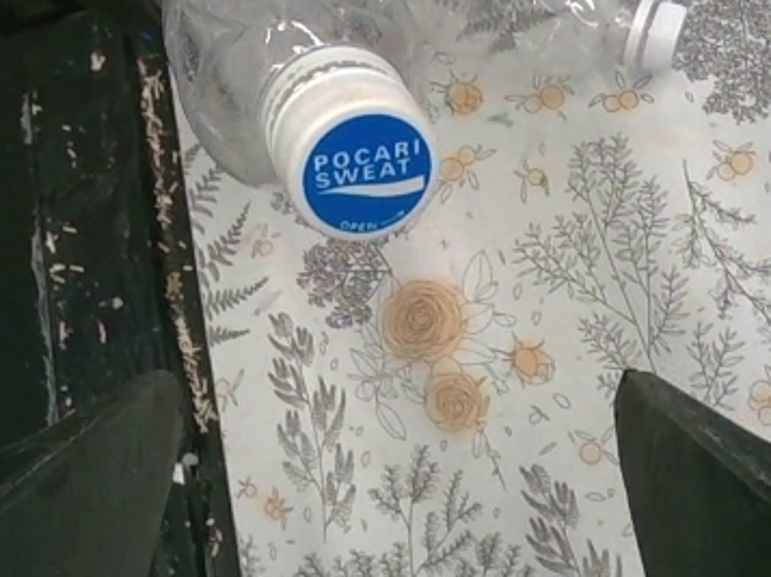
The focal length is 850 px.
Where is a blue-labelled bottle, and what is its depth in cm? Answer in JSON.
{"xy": [290, 55], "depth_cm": 16.6}
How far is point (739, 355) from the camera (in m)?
0.366
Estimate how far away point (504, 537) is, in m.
0.368
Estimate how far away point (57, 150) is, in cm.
47.9
